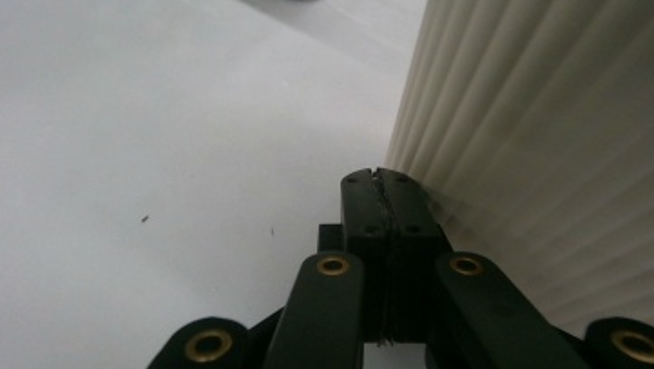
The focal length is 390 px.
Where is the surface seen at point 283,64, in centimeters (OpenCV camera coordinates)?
(-1.9, -5.2, 17.1)

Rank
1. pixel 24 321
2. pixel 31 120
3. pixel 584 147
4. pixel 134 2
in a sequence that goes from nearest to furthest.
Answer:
pixel 584 147 < pixel 24 321 < pixel 31 120 < pixel 134 2

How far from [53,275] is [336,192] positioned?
9.6cm

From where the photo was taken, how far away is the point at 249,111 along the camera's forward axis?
15.9cm

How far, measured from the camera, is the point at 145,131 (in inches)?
6.05

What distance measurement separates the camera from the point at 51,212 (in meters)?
0.138

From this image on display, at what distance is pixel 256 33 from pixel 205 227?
9.5cm

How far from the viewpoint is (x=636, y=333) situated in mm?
57

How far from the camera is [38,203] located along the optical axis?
5.47 inches

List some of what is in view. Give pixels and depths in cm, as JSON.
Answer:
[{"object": "ribbed bottle", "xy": [582, 132], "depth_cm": 6.1}]

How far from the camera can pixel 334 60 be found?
0.173 metres

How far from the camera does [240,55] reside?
0.568 feet

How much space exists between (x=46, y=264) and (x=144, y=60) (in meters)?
0.090

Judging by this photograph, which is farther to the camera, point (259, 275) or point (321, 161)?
point (321, 161)

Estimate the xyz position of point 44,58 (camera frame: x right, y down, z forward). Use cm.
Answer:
(-12.1, -5.4, 17.0)

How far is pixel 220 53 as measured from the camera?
17.3 centimetres

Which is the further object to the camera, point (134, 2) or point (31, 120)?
point (134, 2)

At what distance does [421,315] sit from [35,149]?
151mm
